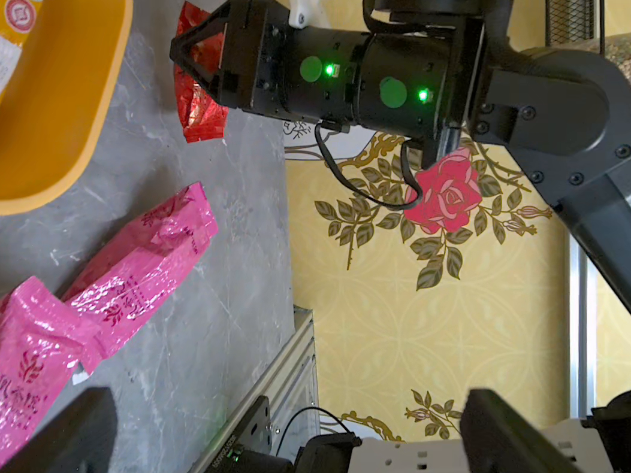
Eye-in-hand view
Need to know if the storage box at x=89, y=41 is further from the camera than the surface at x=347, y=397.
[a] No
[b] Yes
[a]
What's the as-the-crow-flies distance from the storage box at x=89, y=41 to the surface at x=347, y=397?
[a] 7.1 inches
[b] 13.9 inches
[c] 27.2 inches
[c]
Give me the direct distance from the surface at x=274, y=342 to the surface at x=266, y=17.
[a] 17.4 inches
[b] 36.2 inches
[a]
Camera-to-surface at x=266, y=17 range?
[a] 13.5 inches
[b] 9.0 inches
[b]
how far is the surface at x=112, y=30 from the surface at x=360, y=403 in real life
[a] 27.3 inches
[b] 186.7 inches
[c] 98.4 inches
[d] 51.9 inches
[a]
